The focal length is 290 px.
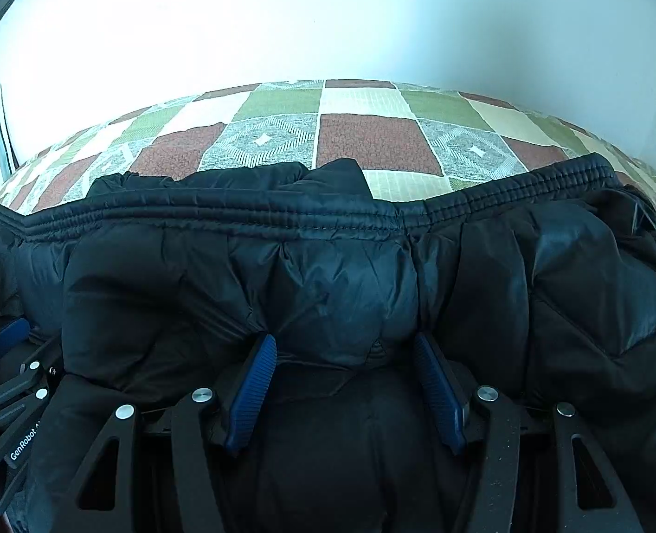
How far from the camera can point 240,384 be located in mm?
75

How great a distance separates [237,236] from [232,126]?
21.3 centimetres

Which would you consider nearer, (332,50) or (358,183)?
(358,183)

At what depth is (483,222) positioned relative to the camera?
4.08 inches

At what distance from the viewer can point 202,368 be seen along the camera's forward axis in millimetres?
97

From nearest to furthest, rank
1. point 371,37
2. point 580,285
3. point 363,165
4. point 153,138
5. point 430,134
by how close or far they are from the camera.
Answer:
point 580,285 < point 363,165 < point 430,134 < point 153,138 < point 371,37

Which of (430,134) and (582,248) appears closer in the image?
(582,248)

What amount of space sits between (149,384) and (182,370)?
0.015 m

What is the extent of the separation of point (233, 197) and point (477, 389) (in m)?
0.108

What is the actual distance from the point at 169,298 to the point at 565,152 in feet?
1.368

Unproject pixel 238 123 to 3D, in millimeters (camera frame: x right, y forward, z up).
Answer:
(-95, 259, 148)

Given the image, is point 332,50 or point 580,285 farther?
point 332,50

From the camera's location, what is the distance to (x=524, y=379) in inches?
3.10

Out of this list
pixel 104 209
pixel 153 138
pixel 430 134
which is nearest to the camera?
pixel 104 209

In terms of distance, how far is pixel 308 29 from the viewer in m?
0.329

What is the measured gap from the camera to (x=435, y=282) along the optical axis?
4.15 inches

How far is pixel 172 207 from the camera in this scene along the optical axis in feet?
0.341

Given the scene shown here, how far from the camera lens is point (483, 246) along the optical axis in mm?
97

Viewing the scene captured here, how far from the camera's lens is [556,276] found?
79 mm

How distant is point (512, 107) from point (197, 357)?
508 mm

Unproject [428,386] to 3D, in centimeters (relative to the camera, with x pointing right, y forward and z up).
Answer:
(3.3, 8.5, -4.1)

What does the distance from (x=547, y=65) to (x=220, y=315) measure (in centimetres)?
60.9

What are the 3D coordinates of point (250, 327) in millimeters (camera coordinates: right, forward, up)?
(-28, 99, -22)
